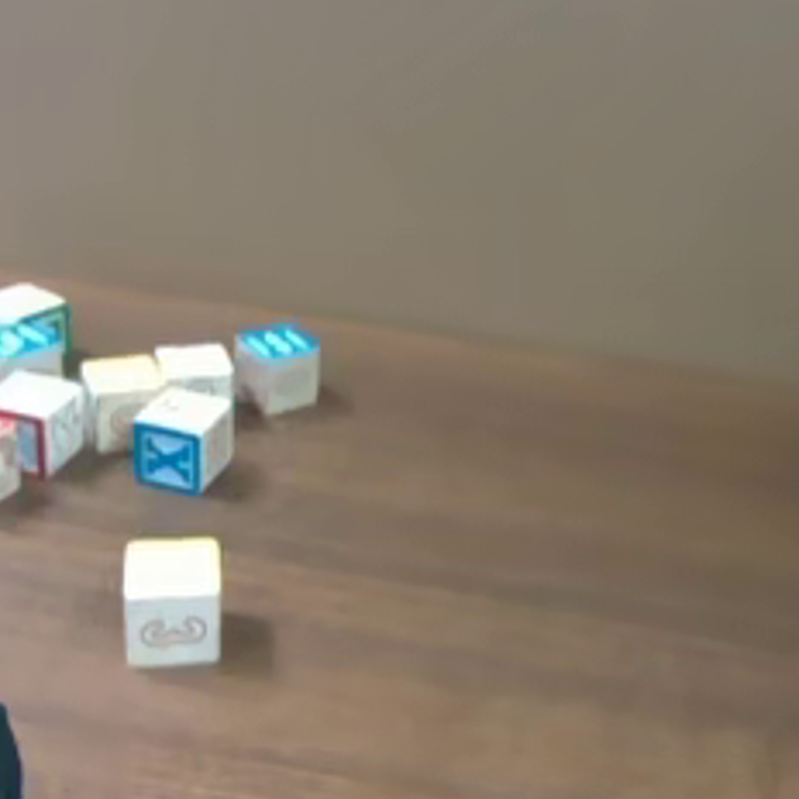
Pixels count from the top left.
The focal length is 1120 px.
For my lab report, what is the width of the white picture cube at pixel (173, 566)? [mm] I'd say 29 mm.
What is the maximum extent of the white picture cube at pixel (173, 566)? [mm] Somewhere around 40 mm.
